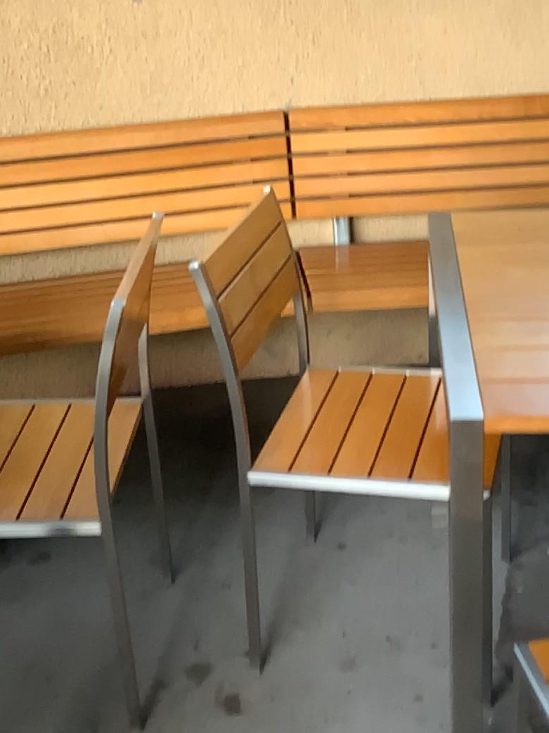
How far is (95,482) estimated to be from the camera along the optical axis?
6.77ft

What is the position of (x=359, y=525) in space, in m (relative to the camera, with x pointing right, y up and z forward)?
(0.20, -0.37, 2.67)

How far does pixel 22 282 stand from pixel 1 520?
94 centimetres

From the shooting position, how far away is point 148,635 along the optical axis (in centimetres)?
237

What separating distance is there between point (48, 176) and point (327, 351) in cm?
91

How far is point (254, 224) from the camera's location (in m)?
2.25

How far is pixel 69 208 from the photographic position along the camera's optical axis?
296 cm

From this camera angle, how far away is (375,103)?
3005 mm

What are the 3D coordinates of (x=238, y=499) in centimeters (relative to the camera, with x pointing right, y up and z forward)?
(-9, -32, 281)

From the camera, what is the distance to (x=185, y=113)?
2976 millimetres

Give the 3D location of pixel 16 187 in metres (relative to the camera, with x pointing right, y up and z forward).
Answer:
(-0.67, 0.47, 2.92)

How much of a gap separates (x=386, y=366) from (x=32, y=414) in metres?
1.12

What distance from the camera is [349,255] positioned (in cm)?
279

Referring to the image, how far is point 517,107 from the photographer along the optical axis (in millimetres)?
2987

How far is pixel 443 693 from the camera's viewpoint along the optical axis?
2.15 m
